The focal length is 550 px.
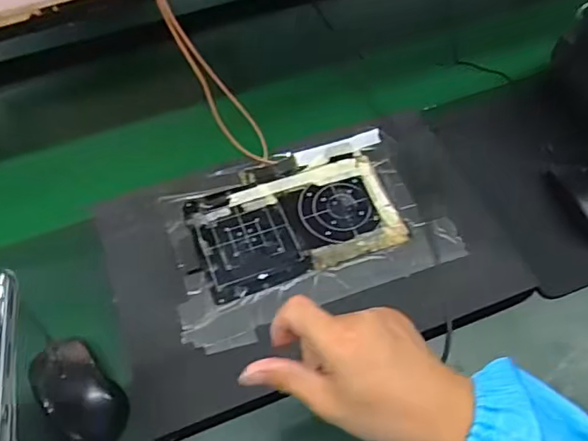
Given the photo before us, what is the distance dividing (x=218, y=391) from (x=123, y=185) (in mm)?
326

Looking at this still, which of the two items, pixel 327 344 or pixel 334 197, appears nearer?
pixel 327 344

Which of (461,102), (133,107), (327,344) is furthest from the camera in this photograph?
(133,107)

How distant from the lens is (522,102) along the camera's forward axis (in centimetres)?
63.0

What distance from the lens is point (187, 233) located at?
56.7 cm

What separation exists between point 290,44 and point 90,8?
0.933ft

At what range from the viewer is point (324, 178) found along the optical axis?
0.601 m

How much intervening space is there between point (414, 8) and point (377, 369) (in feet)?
1.932

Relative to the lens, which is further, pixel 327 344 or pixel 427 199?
pixel 427 199

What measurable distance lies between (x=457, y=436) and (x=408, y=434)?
30 mm

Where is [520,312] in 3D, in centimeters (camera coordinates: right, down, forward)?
(22.4, 9.1, 54.4)

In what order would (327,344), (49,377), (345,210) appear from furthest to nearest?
1. (345,210)
2. (49,377)
3. (327,344)

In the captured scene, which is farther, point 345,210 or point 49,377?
point 345,210

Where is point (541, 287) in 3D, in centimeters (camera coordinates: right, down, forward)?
(24.7, 6.7, 55.0)

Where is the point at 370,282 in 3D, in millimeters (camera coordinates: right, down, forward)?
(74, 59, 528)

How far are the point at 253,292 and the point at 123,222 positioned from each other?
162mm

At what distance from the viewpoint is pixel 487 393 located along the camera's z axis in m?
0.357

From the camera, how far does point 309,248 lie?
55.8 cm

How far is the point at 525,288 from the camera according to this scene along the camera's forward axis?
536mm

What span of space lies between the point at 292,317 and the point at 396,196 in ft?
0.869

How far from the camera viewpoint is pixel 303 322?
1.188 ft

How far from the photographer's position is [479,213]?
59.0 cm

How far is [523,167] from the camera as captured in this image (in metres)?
0.620
